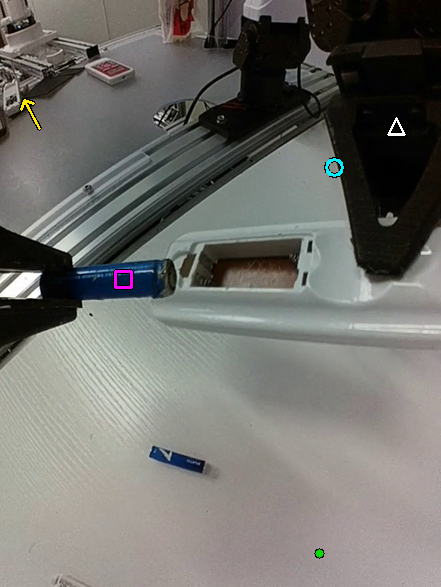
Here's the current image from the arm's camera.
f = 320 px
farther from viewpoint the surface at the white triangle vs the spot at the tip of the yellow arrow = spot at the tip of the yellow arrow
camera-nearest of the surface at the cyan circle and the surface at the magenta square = surface at the magenta square
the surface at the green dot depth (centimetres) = 18
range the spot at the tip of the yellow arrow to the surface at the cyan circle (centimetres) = 59
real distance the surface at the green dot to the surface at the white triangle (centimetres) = 29
